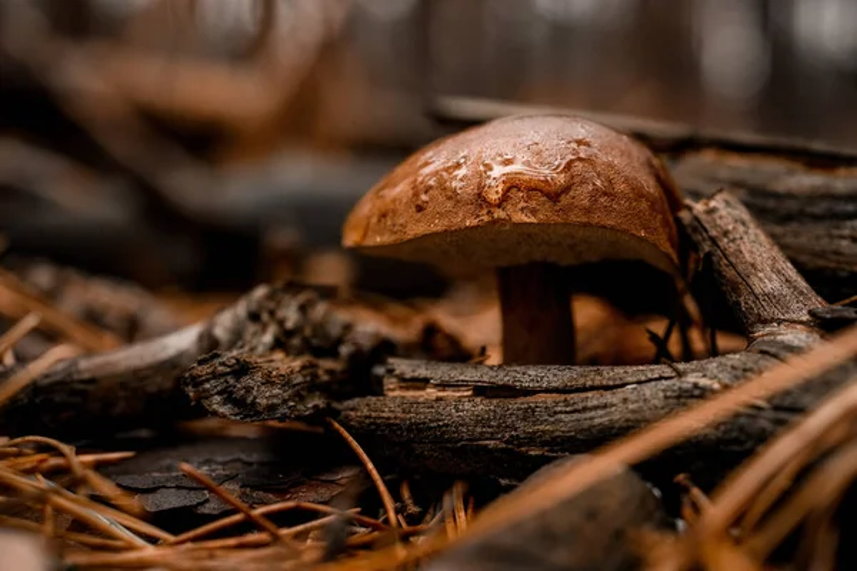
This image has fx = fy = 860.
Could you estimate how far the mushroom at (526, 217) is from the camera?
I'd estimate 6.1 in.
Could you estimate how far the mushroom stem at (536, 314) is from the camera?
I'd estimate 7.6 in.
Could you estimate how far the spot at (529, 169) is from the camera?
I'd estimate 6.3 in.
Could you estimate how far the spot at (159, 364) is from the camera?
I'd estimate 7.6 in.
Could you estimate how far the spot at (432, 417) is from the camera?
I'd estimate 6.2 in.
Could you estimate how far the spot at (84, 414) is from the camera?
I'd estimate 7.3 in.
